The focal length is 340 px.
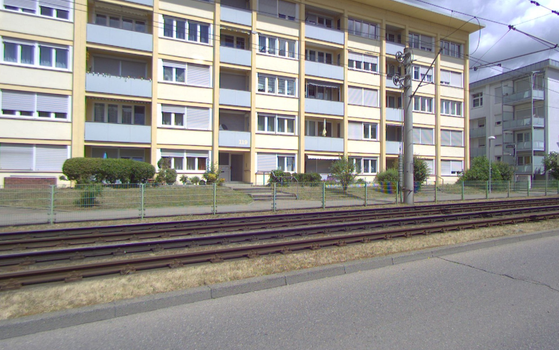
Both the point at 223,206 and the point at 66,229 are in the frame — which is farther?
the point at 223,206

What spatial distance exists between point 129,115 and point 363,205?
14.7m

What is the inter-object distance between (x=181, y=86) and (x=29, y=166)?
29.9 ft

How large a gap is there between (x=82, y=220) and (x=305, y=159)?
57.9 ft

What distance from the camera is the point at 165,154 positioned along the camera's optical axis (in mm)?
21199

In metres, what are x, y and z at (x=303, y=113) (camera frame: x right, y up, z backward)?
(1.77, 4.44, -25.88)

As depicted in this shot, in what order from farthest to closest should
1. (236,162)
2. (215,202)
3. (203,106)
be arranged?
1. (236,162)
2. (203,106)
3. (215,202)

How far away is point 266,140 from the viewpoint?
23.6 m

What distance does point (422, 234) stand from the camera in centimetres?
862

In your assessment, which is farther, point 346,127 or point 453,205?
point 346,127

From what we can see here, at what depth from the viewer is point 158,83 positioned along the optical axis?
20547 mm

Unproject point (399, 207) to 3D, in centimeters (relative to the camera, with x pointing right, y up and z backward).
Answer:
(544, -142, -1558)

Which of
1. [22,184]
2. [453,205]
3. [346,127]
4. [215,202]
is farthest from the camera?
[346,127]

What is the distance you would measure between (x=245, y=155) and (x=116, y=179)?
8276 millimetres

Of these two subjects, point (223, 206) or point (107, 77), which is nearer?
point (223, 206)

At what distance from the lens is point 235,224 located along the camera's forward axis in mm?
9921

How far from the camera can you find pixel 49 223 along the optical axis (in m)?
9.88

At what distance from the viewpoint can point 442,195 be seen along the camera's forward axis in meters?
19.5

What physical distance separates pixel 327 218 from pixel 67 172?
13.1m

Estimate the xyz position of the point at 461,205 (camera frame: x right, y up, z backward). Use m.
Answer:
(8.19, -1.31, -15.45)

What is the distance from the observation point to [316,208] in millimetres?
14456

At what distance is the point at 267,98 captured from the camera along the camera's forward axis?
931 inches

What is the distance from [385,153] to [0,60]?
25.5 meters
